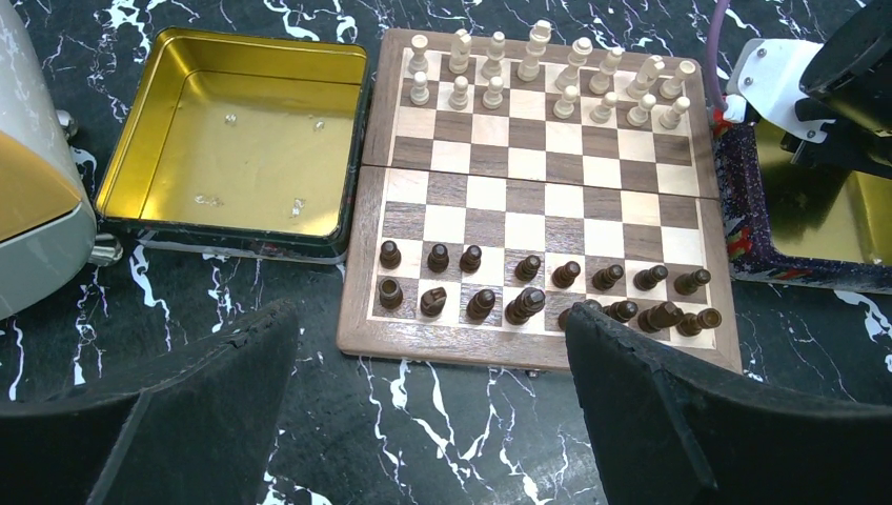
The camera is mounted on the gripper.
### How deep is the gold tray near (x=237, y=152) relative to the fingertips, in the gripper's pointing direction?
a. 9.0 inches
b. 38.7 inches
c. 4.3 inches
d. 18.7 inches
a

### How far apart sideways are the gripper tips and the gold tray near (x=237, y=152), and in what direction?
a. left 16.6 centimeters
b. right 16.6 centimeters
a

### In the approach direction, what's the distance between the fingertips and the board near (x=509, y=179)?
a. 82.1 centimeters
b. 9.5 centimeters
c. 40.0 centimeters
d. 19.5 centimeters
d

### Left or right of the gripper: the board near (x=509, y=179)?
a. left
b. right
b

